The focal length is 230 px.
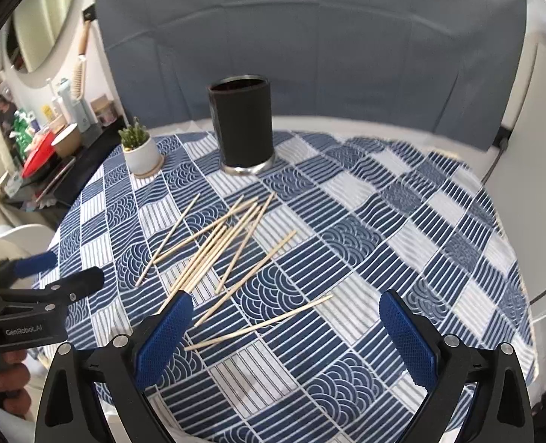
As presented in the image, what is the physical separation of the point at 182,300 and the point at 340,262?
0.24 m

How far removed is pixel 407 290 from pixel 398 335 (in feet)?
0.72

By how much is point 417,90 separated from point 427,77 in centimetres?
4.8

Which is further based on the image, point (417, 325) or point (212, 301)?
point (212, 301)

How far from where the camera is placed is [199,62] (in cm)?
44.4

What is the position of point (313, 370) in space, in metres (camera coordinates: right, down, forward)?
(0.043, 0.163, 0.211)

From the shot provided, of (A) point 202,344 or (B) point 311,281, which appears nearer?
(A) point 202,344

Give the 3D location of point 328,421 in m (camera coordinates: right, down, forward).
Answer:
(0.056, 0.211, 0.170)

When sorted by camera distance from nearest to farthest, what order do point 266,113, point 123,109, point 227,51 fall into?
point 266,113 < point 227,51 < point 123,109

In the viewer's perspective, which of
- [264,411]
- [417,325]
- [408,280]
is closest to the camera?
[417,325]

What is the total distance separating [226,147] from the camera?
388mm

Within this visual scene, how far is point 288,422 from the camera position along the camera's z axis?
6.83 inches

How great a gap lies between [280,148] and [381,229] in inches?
10.45

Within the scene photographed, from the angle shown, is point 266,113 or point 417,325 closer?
point 417,325

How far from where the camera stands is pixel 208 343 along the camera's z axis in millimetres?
232

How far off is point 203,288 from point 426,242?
0.34m

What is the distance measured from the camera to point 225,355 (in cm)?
22.7

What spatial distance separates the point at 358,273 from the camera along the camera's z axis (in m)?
0.28

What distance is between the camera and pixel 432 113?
17.94 inches

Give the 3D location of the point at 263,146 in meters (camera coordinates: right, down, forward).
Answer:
(-0.017, -0.134, 0.396)

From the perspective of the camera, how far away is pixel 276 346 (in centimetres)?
23.2

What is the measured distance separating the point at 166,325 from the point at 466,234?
1.477 ft

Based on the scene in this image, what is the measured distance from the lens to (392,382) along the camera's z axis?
0.620 feet
